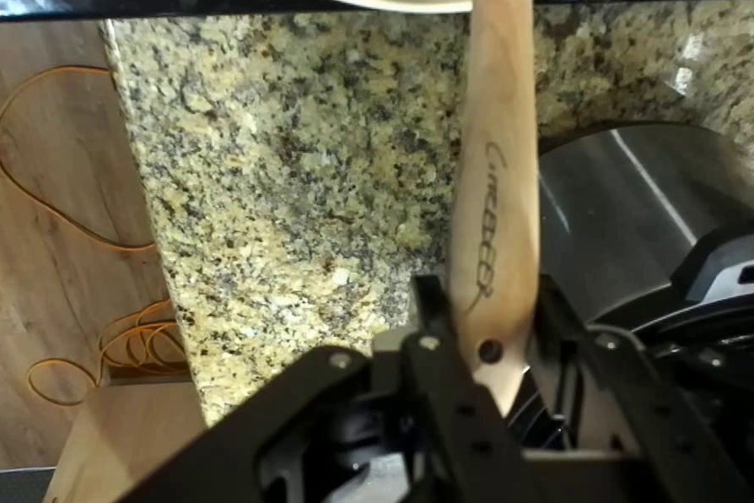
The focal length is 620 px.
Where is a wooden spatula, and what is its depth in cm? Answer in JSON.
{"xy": [498, 167], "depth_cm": 15.7}
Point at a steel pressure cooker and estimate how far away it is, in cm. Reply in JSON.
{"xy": [609, 208], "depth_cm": 31.8}
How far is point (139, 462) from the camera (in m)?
1.459
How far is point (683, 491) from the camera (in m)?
0.078
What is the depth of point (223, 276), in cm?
47.3
